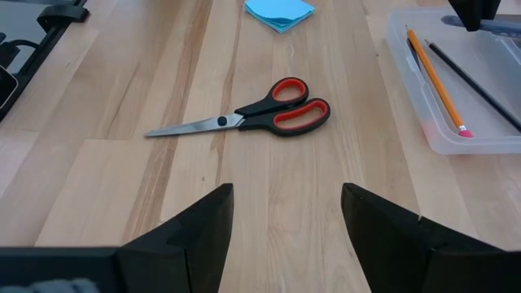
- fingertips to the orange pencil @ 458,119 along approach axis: 18.5 cm.
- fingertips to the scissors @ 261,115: 18.4 cm.
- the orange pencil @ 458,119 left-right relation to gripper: Right.
